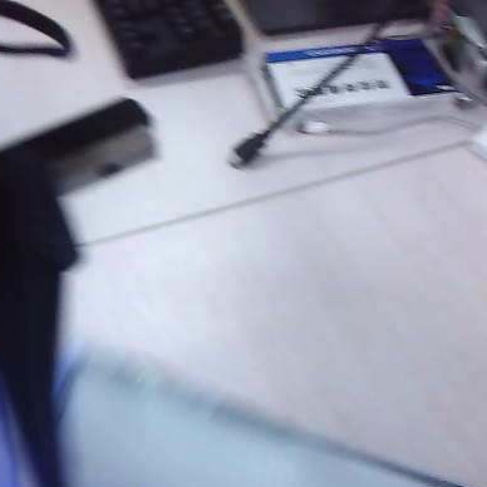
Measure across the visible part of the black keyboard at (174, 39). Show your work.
Real size: about 13.9 cm
Endpoints: (114, 39), (241, 39)
Size in pixels = 241 - 114 = 127 px
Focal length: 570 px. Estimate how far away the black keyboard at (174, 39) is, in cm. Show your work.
Depth = focal length * real size / size in pixels = 570 * 13.9 / 127 = 62.4 cm
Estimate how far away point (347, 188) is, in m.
0.55
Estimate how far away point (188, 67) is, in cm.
63.5
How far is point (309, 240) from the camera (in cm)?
51.2
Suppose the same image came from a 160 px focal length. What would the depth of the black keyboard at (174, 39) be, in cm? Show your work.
Depth = focal length * real size / size in pixels = 160 * 13.9 / 127 = 17.5 cm
